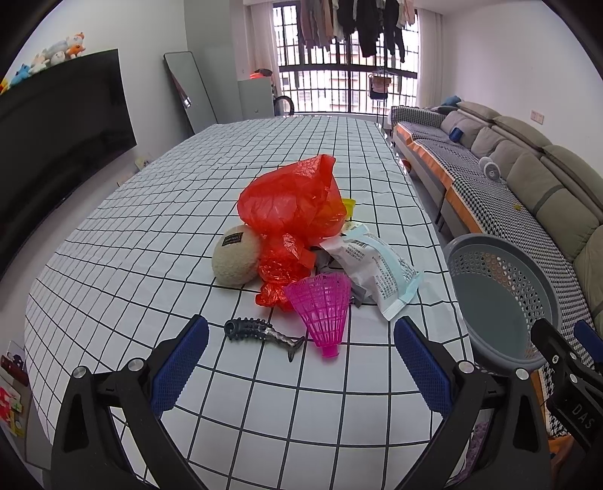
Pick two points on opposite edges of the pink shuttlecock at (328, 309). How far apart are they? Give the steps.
True span ≈ 4.5 cm
Endpoints: (305, 324), (350, 297)
Span in the image = √((350 - 305)² + (324 - 297)²) = 52 px
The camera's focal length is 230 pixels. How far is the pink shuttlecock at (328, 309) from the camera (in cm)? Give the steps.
Depth = focal length · true span / span in the image = 230 · 4.5 / 52 = 19.9 cm
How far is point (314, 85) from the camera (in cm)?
307.5
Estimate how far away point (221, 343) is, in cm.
19.9
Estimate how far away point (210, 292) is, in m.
0.245
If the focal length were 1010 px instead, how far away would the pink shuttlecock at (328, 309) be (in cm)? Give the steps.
Depth = focal length · true span / span in the image = 1010 · 4.5 / 52 = 87.4 cm
